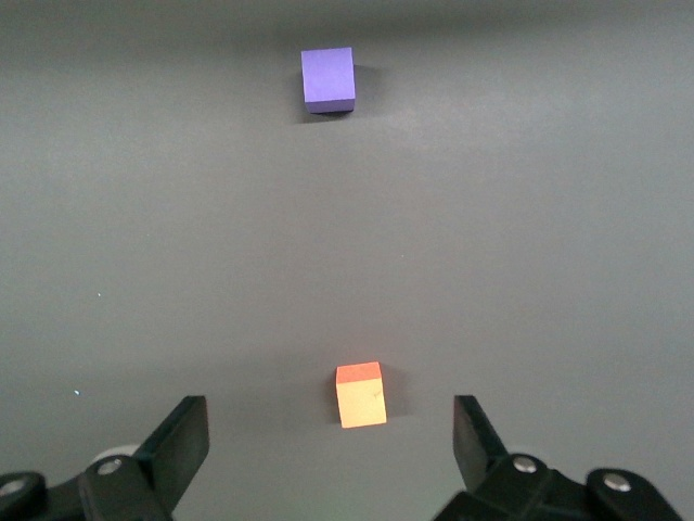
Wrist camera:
Tell me which of the point at 581,495 and the point at 34,99 is more distant from the lens.
A) the point at 34,99 B) the point at 581,495
A
Quick check: how far is the point at 125,392 from the point at 225,145?
A) 17.7 cm B) 38.7 cm C) 8.1 cm
B
Measure how far the point at 373,299 and the point at 34,99 are from each other.
A) 27.0 cm B) 53.5 cm C) 38.0 cm
B
Estimate how far the point at 673,119 lies from the point at 209,266 in the physical scene.
A) 43.2 cm B) 27.8 cm C) 104.5 cm D) 67.2 cm
D
camera to the point at 209,266 distance pls
A) 115.7 cm B) 59.1 cm
B
Say the depth of the point at 125,392.
A) 34.2 cm B) 61.3 cm
B
How much distance separates the camera from the point at 225,145?
A) 85.3 cm B) 57.0 cm
B
